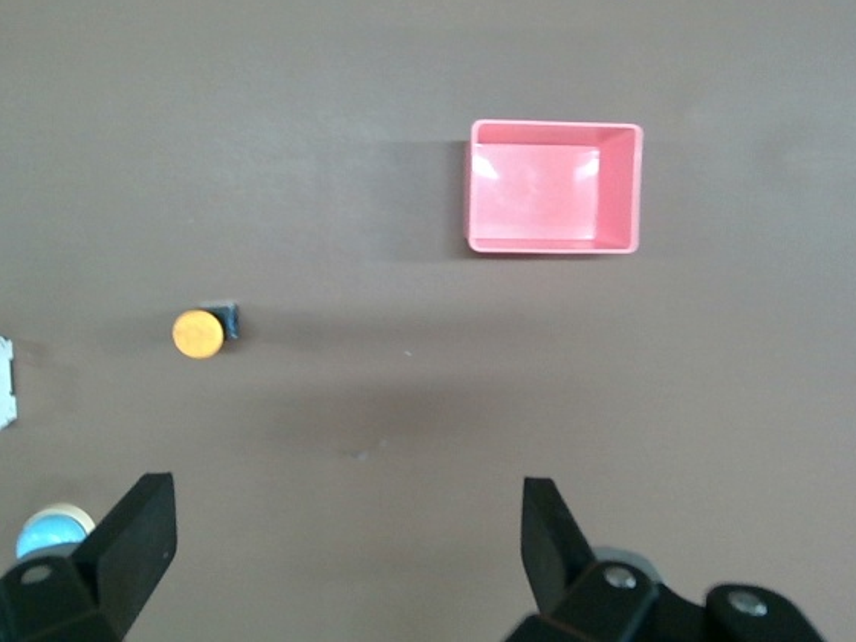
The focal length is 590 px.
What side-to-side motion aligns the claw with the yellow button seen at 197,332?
5.6 in to the left.
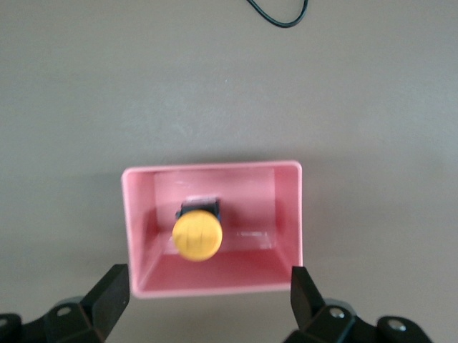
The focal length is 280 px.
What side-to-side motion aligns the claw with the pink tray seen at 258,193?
1.6 in to the right.
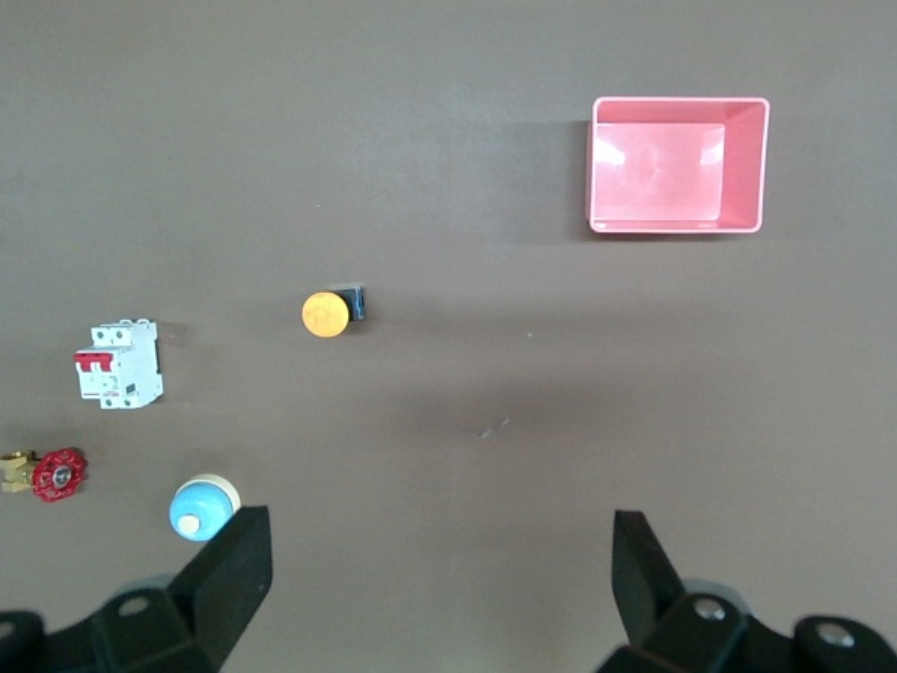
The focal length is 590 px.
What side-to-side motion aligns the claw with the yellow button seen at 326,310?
4.7 in to the left.
